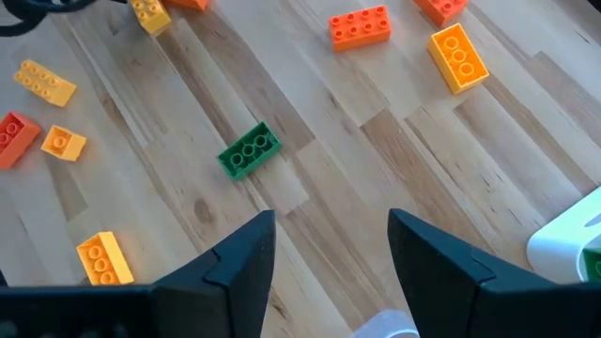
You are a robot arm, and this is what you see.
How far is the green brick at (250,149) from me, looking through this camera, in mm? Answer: 331 mm, roughly.
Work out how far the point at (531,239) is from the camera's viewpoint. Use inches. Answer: I'd estimate 11.9 in.
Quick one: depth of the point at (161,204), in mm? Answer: About 351 mm.
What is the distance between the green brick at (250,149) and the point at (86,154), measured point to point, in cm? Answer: About 21.2 cm apart.
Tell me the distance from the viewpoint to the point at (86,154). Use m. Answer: I'd say 0.370 m.
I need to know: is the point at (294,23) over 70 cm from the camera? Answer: No
